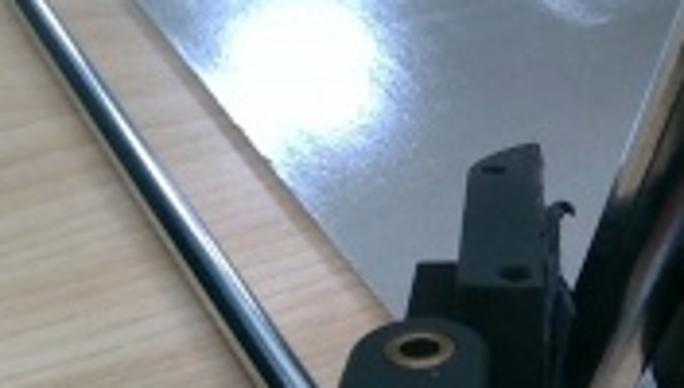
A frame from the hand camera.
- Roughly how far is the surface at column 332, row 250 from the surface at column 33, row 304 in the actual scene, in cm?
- Estimated: 6.5cm.
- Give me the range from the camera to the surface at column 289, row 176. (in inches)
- Looks like 9.0in.
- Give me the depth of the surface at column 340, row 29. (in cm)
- The camera is 28.3cm from the surface at column 340, row 29.
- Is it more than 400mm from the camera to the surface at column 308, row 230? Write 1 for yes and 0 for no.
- 0
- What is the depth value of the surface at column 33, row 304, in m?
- Around 0.196m.
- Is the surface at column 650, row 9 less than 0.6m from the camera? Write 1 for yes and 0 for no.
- 1
